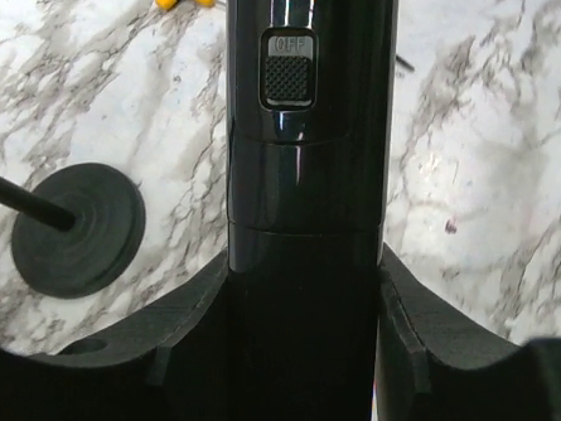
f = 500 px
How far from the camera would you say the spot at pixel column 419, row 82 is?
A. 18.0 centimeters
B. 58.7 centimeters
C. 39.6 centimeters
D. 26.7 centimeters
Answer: C. 39.6 centimeters
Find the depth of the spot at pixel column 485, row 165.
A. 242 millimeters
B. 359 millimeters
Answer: B. 359 millimeters
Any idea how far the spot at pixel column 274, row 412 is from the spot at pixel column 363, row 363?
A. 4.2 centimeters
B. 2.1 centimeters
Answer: B. 2.1 centimeters
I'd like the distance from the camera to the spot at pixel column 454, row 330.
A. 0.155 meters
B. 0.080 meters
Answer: B. 0.080 meters
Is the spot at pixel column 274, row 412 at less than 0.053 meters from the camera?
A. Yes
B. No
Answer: B. No
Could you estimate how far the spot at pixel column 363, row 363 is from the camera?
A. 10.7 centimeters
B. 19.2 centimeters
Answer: A. 10.7 centimeters
